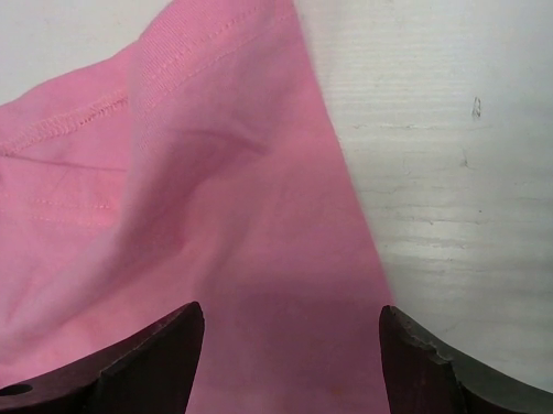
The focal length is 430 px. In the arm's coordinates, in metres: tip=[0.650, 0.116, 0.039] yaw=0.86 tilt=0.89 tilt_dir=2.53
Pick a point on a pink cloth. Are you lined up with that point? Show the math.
Pink cloth: pixel (169, 174)
Going straight down, the gripper lands at: (295, 312)
Gap right in the picture ≈ -0.038 m
Gap up in the picture ≈ 0.047 m
Picture right, in the arm's axes = (cos(yaw), sin(yaw)) = (cos(0.86), sin(0.86)) = (0.652, 0.758)
Picture up, in the arm's axes = (-sin(yaw), cos(yaw)) = (-0.758, 0.652)
Move = gap right × picture right + gap up × picture up = -0.038 × (0.652, 0.758) + 0.047 × (-0.758, 0.652) = (-0.060, 0.002) m
Goal = tip + move = (0.650, 0.116) + (-0.060, 0.002) = (0.590, 0.118) m
Length of the move = √((-0.060)² + 0.002²) = 0.060 m
Lined up (within 0.02 m)? 0.060 ≥ 0.02, so no
